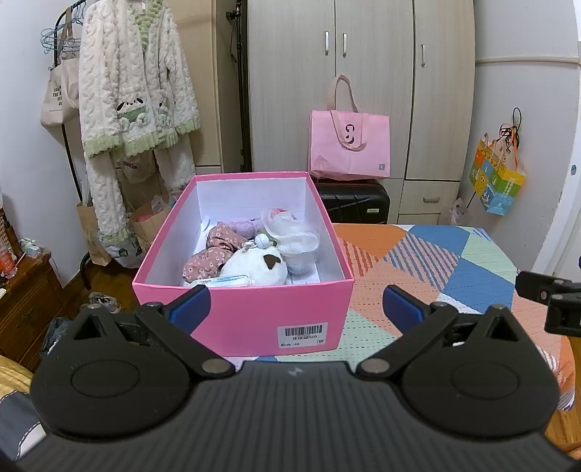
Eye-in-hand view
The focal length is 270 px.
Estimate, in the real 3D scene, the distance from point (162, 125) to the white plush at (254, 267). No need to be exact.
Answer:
86 centimetres
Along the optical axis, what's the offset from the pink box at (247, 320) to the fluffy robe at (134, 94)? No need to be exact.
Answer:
48 centimetres
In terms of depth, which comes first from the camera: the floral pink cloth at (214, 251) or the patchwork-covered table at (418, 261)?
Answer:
the floral pink cloth
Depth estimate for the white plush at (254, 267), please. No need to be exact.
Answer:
32 centimetres
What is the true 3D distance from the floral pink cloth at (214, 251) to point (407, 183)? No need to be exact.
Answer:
112 centimetres
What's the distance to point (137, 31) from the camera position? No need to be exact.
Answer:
65 centimetres
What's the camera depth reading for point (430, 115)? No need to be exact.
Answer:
105 centimetres
